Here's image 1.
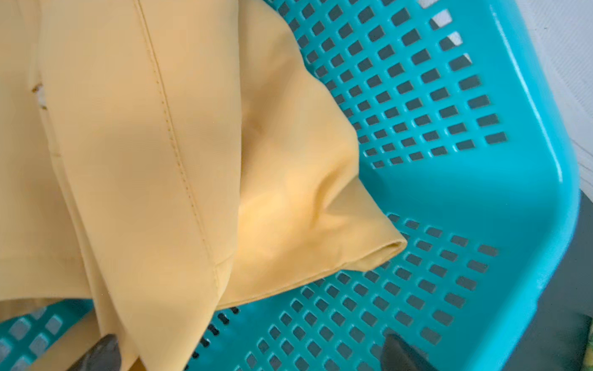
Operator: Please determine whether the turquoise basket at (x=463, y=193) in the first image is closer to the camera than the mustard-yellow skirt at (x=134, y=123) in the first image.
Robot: no
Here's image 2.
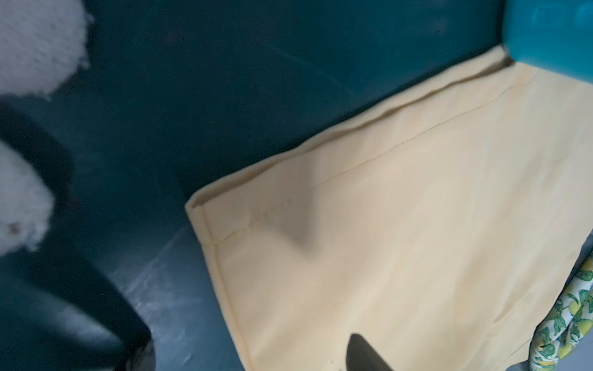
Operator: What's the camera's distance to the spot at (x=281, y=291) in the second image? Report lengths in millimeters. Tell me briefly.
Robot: Somewhere near 112 millimetres.
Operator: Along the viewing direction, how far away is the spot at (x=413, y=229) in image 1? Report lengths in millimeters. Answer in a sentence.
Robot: Its depth is about 183 millimetres.
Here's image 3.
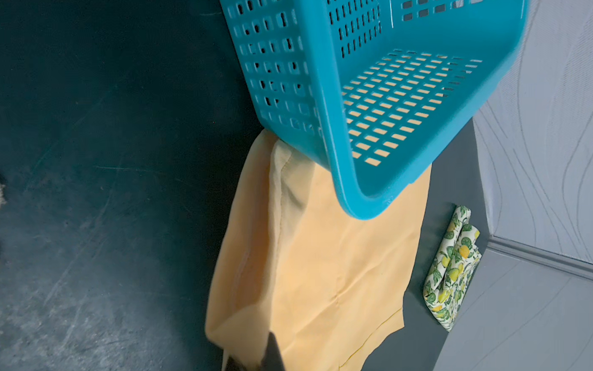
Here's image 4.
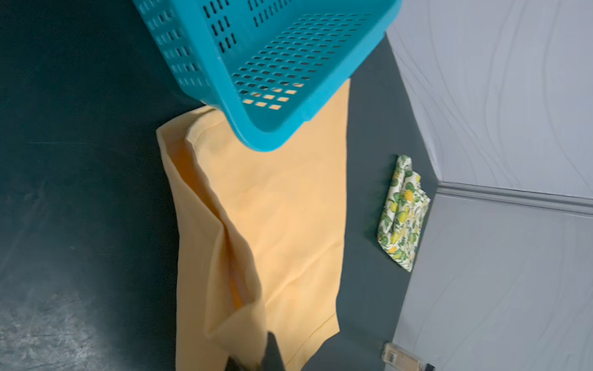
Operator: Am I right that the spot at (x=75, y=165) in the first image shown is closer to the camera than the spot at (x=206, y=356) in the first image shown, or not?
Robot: yes
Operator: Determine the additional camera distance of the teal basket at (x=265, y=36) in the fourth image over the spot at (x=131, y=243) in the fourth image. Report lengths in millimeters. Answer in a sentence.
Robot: My estimate is 86 millimetres.
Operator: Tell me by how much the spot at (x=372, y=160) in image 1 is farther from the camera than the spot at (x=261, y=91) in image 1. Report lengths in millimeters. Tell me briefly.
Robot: 44 millimetres behind.
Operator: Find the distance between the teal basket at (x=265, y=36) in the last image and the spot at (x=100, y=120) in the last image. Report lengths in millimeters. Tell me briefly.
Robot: Close to 191 millimetres.
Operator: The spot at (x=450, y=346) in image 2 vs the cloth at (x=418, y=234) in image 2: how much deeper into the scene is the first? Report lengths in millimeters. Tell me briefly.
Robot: Looks like 88 millimetres.
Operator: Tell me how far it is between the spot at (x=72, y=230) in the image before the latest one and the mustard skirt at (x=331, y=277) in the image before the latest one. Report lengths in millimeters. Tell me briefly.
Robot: Roughly 252 millimetres.
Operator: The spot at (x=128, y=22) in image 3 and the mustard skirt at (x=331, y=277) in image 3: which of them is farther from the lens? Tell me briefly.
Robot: the mustard skirt at (x=331, y=277) in image 3
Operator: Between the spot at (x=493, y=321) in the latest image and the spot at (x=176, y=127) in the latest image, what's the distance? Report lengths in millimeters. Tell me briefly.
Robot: 850 millimetres or so.
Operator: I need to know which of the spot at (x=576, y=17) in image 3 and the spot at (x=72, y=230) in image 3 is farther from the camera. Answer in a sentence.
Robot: The spot at (x=576, y=17) in image 3 is deeper.
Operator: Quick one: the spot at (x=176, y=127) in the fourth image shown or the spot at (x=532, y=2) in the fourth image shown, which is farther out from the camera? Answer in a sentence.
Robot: It would be the spot at (x=532, y=2) in the fourth image shown.
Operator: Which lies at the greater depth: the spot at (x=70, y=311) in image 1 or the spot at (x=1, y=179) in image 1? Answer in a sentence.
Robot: The spot at (x=70, y=311) in image 1 is the more distant one.
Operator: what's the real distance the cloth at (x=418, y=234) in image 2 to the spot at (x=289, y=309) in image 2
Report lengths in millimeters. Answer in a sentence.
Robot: It's about 80 millimetres.
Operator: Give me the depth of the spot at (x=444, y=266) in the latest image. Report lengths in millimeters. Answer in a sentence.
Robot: The depth is 854 millimetres.
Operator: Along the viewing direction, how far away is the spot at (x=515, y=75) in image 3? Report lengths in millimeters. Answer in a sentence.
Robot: It's about 491 millimetres away.
